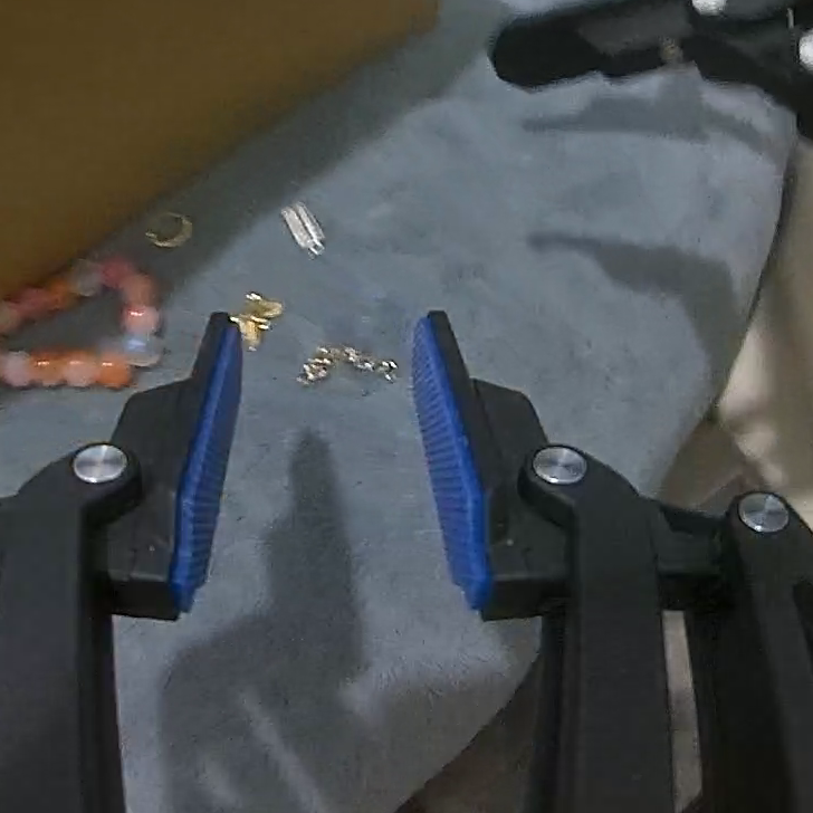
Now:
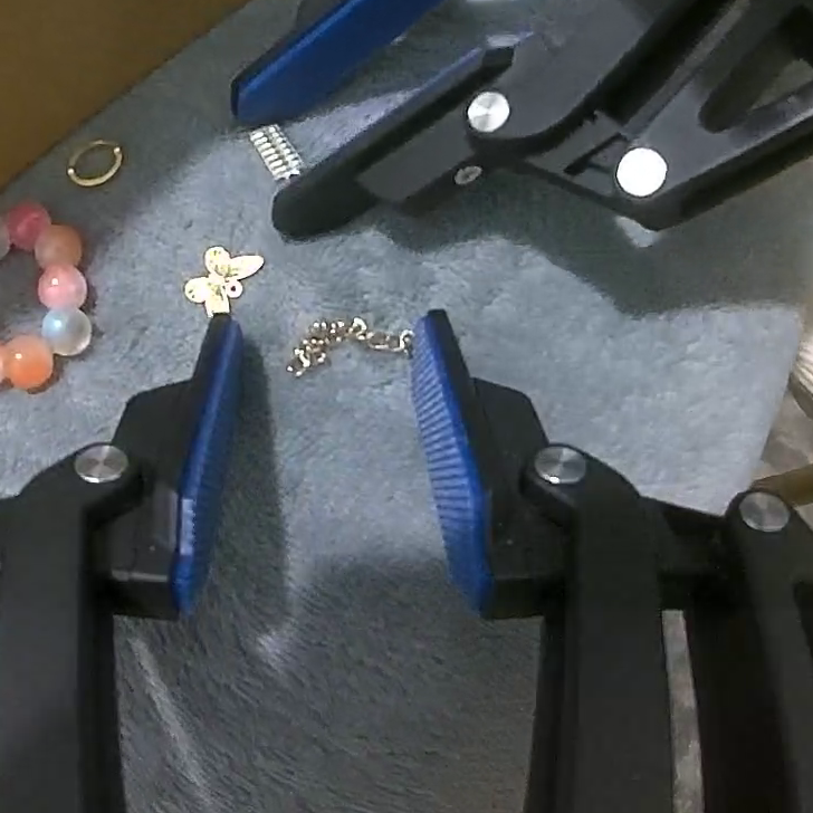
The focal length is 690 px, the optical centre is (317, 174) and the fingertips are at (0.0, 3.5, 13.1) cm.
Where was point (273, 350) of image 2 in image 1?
[285, 365]
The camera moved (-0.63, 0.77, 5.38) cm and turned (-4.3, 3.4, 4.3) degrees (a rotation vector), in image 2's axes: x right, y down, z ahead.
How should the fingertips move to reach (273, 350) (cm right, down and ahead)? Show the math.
Match in image 1: (285, 365)
Lens distortion: too large to triangulate
Depth ≈ 11.8 cm
Right of the camera = (x − centre x) × depth ÷ focal length = (273 − 317) × 11.8 ÷ 690 = -0.8 cm
Down from the camera = (y − centre y) × depth ÷ focal length = (350 − 174) × 11.8 ÷ 690 = 3.0 cm
Offset = (right, down, depth) − fingertips = (-0.8, 3.0, 11.8) − (0.0, 3.5, 13.1) = (-0.8, -0.5, -1.3) cm
Between the fingers? yes
